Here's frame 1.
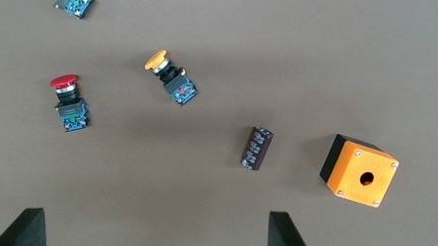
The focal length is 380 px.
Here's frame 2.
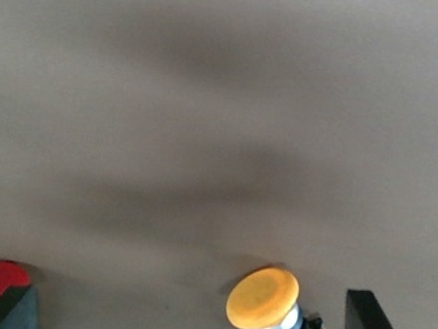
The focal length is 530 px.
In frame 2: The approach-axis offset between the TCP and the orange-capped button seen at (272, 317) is 83 millimetres.
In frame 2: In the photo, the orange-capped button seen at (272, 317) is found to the right of the gripper.
